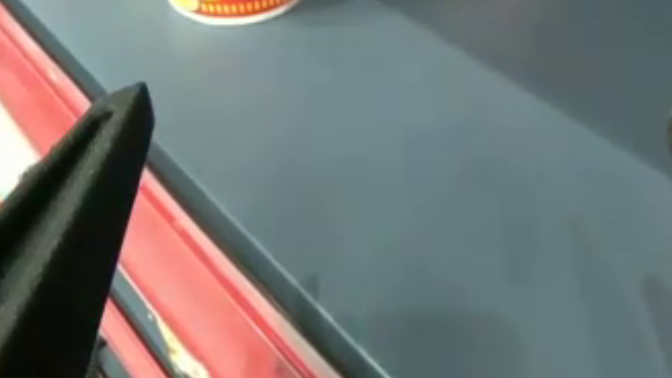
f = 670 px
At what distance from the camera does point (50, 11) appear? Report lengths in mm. about 280 millimetres
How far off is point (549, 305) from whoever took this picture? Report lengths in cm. about 17.5 centimetres
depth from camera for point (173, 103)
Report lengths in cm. about 23.7 centimetres
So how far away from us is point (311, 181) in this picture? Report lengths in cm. about 20.9 centimetres
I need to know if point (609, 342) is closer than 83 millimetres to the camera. no
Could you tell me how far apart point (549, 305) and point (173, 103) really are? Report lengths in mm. about 142 millimetres
